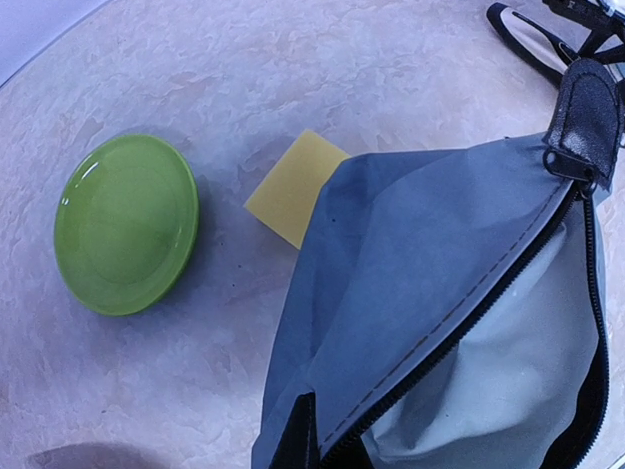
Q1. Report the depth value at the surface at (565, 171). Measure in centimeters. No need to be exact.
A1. 8cm.

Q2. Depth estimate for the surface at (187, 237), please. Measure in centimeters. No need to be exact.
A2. 25cm.

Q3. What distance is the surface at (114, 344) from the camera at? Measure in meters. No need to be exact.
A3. 0.26m.

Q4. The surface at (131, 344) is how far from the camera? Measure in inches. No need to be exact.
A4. 10in.

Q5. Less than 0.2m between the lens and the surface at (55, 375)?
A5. No.

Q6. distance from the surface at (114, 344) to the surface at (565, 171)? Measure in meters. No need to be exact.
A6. 0.31m.

